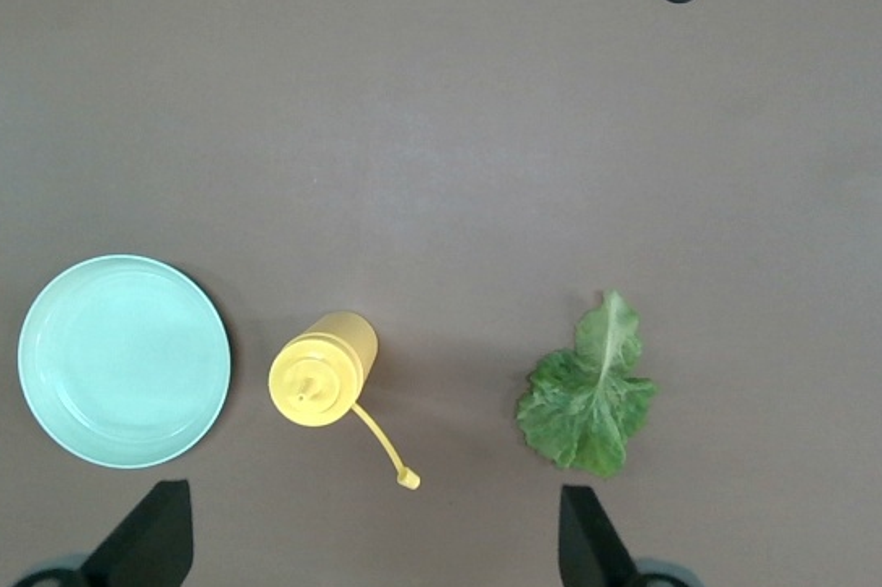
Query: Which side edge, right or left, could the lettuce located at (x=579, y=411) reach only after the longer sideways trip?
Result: left
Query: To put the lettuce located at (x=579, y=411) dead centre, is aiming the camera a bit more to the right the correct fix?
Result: yes
